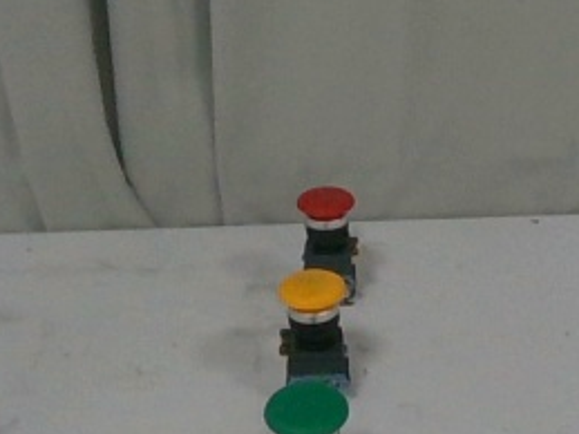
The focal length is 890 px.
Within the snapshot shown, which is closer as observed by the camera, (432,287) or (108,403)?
(108,403)

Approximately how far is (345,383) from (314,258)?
0.11m

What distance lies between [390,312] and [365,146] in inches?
5.49

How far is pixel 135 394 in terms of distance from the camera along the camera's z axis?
1.766 ft

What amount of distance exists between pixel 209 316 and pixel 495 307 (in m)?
0.19

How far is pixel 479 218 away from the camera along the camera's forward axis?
0.70m

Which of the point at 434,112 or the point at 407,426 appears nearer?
the point at 407,426

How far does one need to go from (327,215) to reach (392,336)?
0.09 m

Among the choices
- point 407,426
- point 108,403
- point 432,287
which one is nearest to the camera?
point 407,426

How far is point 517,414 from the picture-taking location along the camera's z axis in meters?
0.49

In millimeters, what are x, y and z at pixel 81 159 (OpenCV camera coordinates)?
(-154, -42, 685)

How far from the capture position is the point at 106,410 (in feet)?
1.73

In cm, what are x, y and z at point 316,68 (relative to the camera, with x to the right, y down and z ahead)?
(2.0, -10.4, 63.6)

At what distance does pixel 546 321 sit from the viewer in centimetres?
57.3

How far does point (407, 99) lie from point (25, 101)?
27.2 centimetres

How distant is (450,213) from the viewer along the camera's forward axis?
2.303 ft

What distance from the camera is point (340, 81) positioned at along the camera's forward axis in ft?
2.11

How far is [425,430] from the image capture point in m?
0.49

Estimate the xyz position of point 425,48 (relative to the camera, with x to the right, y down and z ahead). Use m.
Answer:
(0.096, -0.118, 0.625)

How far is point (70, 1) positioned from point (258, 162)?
0.17m

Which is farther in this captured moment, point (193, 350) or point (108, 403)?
point (193, 350)

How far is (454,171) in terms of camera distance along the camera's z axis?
26.70 inches

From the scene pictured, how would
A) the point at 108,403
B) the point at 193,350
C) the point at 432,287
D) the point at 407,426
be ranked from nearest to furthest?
the point at 407,426
the point at 108,403
the point at 193,350
the point at 432,287
